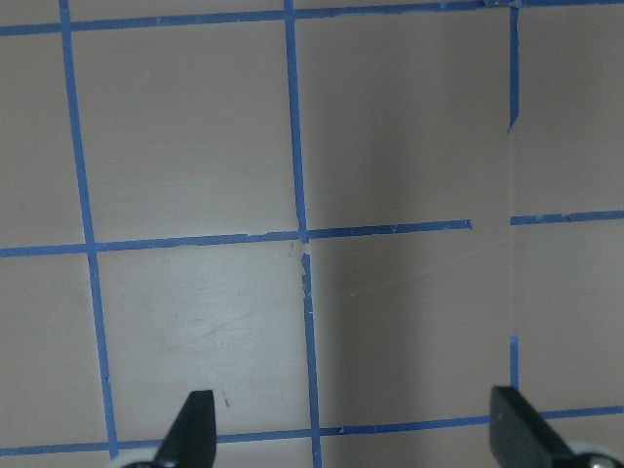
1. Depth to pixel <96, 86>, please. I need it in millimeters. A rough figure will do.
Approx. 488 mm
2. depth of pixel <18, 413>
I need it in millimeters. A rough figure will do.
Approx. 530 mm
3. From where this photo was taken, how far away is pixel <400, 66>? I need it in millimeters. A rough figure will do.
Approx. 493 mm
